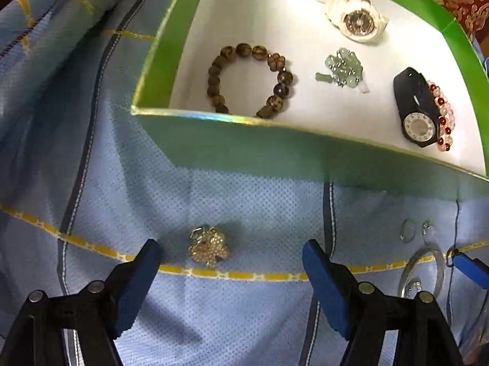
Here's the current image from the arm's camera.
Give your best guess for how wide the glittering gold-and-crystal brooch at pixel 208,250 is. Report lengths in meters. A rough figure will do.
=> around 0.02 meters
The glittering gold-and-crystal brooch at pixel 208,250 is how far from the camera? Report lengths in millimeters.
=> around 115 millimeters
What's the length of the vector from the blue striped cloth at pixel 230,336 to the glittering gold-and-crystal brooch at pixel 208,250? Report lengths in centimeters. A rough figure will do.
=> around 6 centimeters
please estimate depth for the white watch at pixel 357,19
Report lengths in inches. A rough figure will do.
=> around 5 inches
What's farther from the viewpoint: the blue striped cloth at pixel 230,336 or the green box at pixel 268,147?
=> the blue striped cloth
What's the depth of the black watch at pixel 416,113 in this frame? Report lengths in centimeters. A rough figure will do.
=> around 12 centimeters
